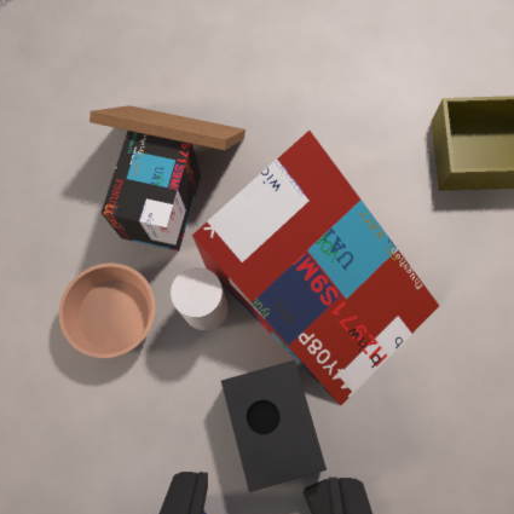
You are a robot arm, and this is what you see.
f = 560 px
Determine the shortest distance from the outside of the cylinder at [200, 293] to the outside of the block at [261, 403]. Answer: 4.6 centimetres
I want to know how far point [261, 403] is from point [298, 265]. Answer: 11.5 centimetres
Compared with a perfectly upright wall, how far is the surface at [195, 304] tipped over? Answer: 90 degrees
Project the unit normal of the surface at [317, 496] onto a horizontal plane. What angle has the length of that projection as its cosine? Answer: 90 degrees
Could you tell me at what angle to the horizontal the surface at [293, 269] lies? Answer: 28 degrees
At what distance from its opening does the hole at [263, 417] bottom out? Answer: 3.4 centimetres
